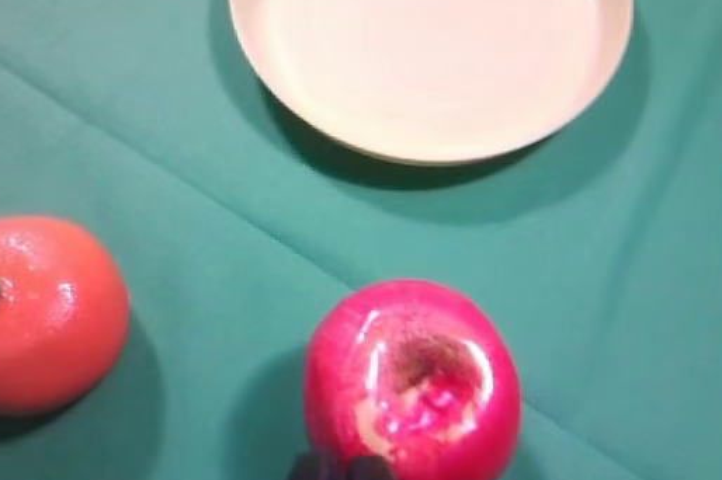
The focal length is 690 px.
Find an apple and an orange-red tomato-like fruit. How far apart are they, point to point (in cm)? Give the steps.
Apple: at (413, 385), depth: about 22.3 cm
Orange-red tomato-like fruit: at (20, 308), depth: about 24.2 cm
Gap in the image plane: about 13.7 cm
Depth gap = 24.2 - 22.3 = 1.9 cm
Straight-line distance = sqrt(gap in the image plane^2 + depth gap^2) = sqrt(13.7^2 + 1.9^2) = 13.8 cm
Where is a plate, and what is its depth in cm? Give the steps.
Location: (416, 75)
Edges: (257, 75), (613, 75)
Size in the image = 613 - 257 = 356 px
Physical size: about 15.9 cm
Distance from the camera = focal length * physical size / size in the image = 690 * 15.9 / 356 = 30.8 cm
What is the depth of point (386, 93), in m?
0.326
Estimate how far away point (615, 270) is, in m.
0.303
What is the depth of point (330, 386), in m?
0.219
